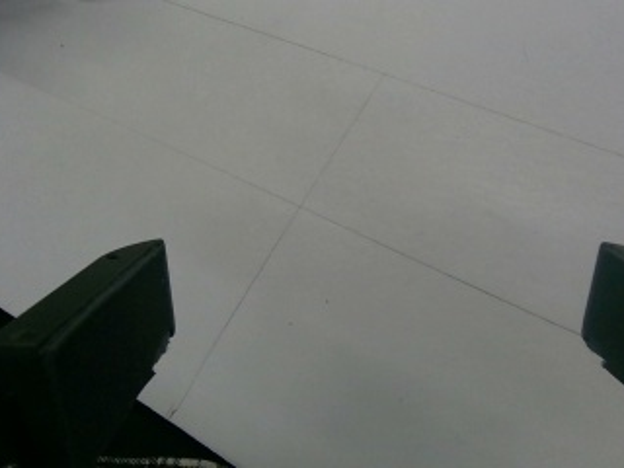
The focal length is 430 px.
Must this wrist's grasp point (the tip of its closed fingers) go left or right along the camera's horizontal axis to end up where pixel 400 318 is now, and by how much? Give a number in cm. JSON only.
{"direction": "right", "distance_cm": 2.3}

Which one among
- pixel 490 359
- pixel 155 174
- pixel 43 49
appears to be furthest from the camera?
pixel 43 49

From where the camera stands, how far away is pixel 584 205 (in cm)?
19.2

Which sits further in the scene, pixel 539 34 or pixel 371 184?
pixel 539 34

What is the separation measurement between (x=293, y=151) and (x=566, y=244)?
140 millimetres

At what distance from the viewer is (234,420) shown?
17.6 cm

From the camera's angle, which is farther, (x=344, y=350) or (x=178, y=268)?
(x=178, y=268)

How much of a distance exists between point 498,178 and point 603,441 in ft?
0.390

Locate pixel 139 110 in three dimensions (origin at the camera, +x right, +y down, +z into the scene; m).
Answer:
(-0.099, -0.071, 0.249)

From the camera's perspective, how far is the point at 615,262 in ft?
0.266

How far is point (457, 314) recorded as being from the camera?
180 mm

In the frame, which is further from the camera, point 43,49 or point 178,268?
point 43,49

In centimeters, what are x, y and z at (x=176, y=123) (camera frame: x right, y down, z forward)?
(-7.5, -6.2, 24.1)

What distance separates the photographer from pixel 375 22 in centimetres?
25.3

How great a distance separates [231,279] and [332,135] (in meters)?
0.091

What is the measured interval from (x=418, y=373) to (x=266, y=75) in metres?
0.181

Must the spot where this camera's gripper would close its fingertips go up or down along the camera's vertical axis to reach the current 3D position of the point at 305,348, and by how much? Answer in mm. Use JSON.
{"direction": "down", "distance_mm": 43}

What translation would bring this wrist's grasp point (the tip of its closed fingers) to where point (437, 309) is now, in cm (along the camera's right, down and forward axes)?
(4.0, 2.6, 7.1)

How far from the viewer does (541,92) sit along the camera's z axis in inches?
8.61

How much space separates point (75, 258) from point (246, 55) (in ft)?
0.483

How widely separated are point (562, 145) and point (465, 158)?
0.162ft

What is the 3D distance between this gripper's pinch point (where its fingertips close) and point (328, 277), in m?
0.084

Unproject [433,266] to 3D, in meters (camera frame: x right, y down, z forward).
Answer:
(0.056, 0.015, 0.190)

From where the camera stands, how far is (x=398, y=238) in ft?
0.648

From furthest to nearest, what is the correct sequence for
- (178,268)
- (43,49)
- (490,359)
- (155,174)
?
(43,49), (155,174), (178,268), (490,359)

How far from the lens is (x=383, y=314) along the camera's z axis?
185 mm

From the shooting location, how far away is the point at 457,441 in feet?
0.530
